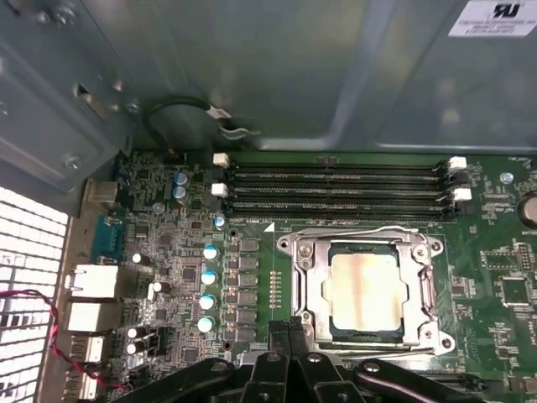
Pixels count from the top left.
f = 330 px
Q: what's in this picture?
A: A look inside a metal computer case at a green motherboard with a processor in its socket, memory slots and rows of capacitors, with a black gripper at the bottom edge.
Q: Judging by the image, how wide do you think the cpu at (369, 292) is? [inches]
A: The cpu at (369, 292) measures 1.9 inches across.
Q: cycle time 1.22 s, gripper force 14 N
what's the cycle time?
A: The cycle time is 1.22 s.
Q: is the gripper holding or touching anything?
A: Nothing that I can see
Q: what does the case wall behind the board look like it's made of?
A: It looks like bare grey sheet metal.
